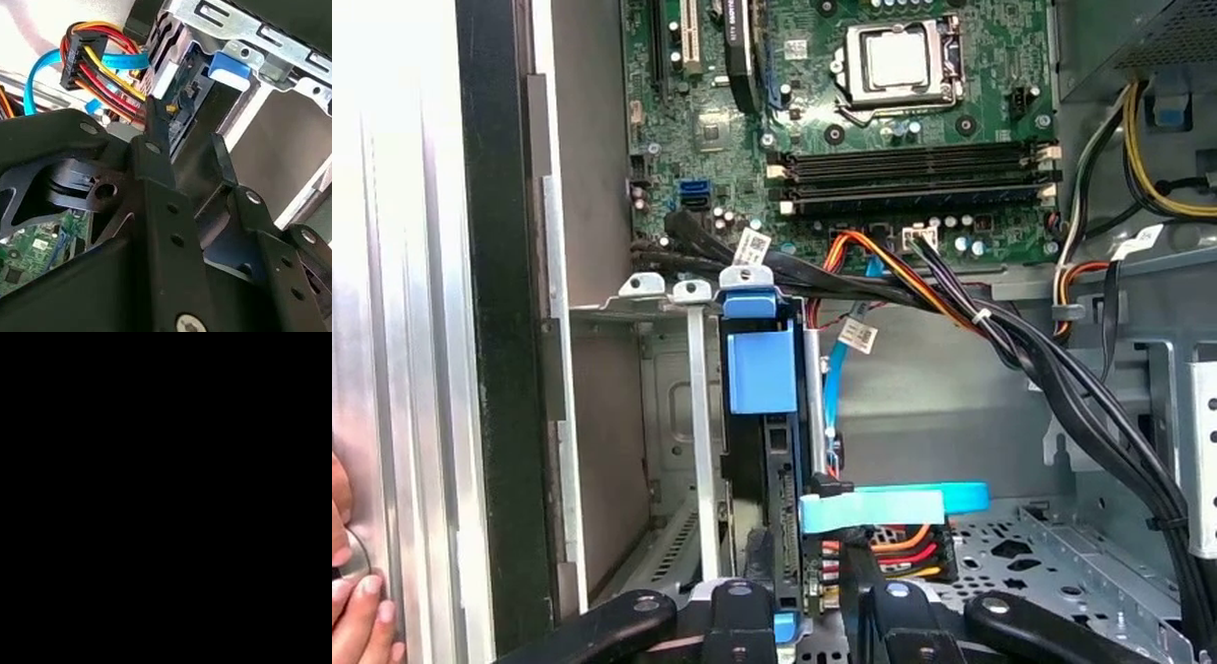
If you measured straight from the disk @ 177,73 to pixel 15,197 with a ruler, what would you get? Answer in centimeters.

approx 10.1 centimeters

Find the distance between the disk @ 177,73 and the camera. Answer in centimeters.

It's roughly 17.5 centimeters from the lens.

Tell me the distance from the camera to pixel 228,22. Answer in centimeters.

About 14.1 centimeters.

